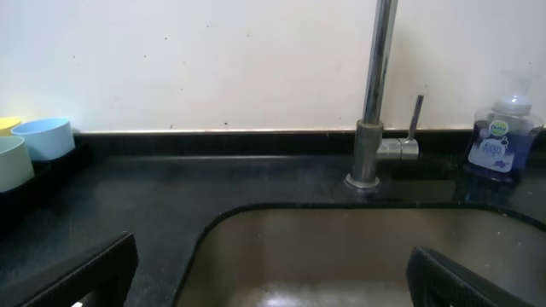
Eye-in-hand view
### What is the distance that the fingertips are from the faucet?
352 mm

